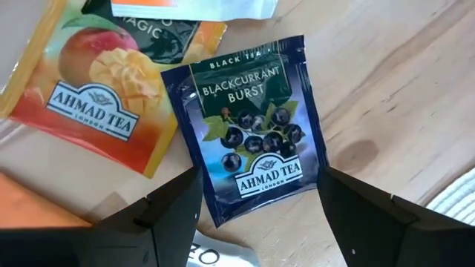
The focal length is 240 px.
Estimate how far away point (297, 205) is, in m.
0.133
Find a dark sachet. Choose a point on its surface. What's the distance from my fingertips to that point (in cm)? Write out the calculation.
Where the fingertips would meet: at (266, 175), depth: about 10.9 cm
Dark sachet: at (240, 93), depth: about 11.4 cm
Ahead = object depth - fingertip depth = 11.4 - 10.9 = 0.5 cm
Right of the fingertips: about -1.2 cm
Down from the fingertips: about -3.8 cm
Total distance = sqrt(ahead^2 + right^2 + down^2) = sqrt(0.5^2 + (-1.2)^2 + (-3.8)^2) = 4.0 cm
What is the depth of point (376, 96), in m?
0.135
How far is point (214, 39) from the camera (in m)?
0.112
